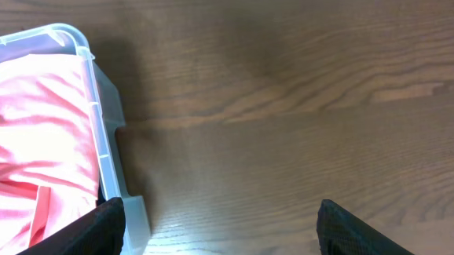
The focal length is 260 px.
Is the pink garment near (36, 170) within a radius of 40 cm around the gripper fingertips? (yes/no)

yes

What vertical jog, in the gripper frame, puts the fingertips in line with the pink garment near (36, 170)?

6.2 cm down

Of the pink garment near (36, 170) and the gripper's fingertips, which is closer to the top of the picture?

the pink garment near (36, 170)

